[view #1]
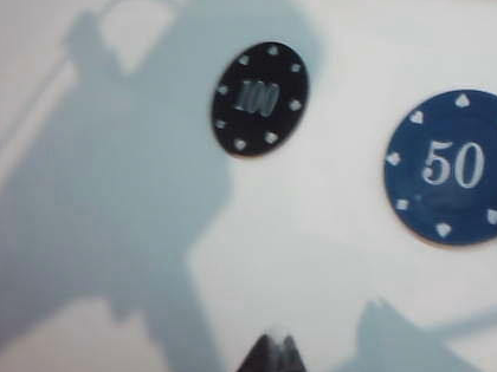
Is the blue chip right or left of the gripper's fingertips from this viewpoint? Right.
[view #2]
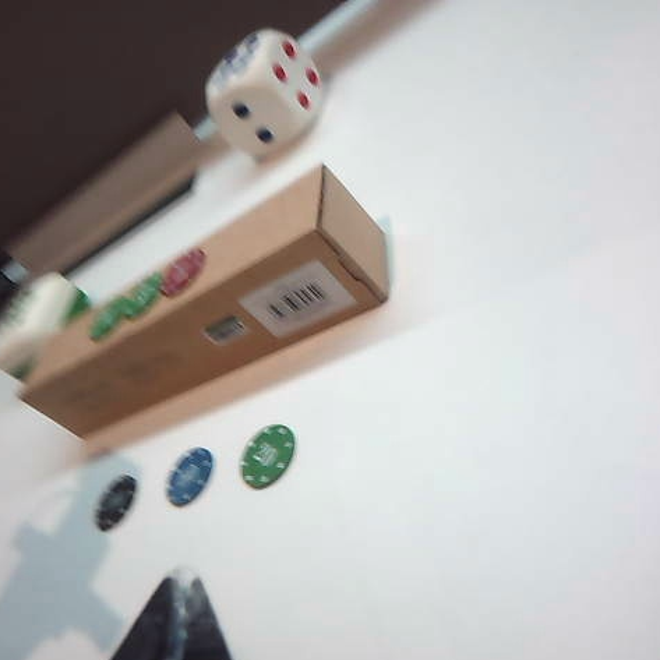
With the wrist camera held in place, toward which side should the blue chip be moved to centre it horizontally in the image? Right.
